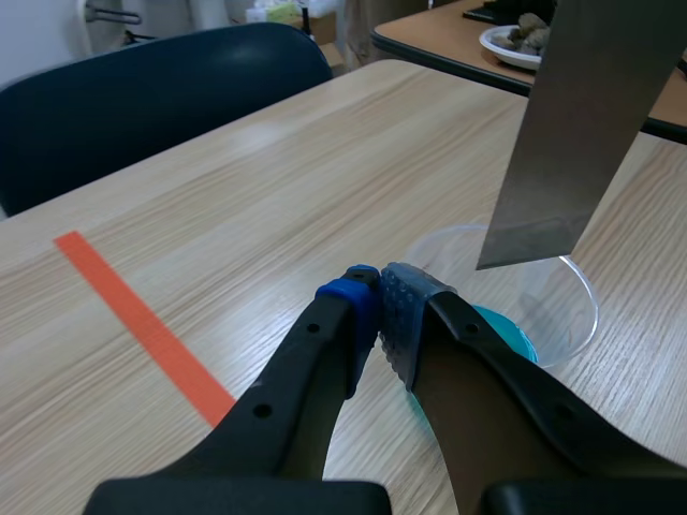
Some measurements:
> Tell me the distance from the viewpoint to the white dish. Measure in cm.
about 67.2 cm
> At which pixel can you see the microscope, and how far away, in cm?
not in view
